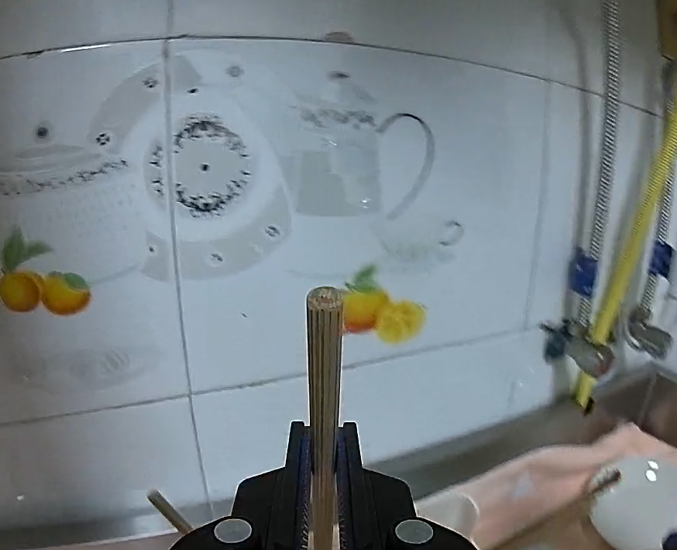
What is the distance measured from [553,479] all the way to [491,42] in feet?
1.603

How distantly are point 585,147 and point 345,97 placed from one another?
0.273 meters

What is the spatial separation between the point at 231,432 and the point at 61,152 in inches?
9.62

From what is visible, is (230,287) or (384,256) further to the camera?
(384,256)

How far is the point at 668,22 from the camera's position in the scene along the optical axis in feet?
1.408

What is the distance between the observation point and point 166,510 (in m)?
0.226

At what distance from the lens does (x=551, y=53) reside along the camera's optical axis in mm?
385

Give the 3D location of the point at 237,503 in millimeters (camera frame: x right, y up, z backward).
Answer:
(-20, -46, -86)

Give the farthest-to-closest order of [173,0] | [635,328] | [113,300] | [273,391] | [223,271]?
[635,328] → [273,391] → [223,271] → [113,300] → [173,0]

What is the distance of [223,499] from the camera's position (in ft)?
1.221

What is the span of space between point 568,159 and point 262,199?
0.306 meters

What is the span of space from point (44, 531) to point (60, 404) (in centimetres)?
12.8

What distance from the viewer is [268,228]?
1.067 ft

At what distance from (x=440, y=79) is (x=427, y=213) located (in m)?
0.109

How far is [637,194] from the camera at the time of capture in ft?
1.591

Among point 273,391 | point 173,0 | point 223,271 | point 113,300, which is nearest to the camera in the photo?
point 173,0

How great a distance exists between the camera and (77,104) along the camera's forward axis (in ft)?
0.819

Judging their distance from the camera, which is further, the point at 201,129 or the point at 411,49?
the point at 411,49

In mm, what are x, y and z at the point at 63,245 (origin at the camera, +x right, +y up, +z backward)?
(-175, 22, -269)

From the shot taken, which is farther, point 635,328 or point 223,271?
point 635,328

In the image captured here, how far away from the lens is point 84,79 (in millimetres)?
247

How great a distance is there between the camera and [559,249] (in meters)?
0.455

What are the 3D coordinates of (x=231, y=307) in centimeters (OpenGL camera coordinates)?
(-7.5, -2.2, -33.0)
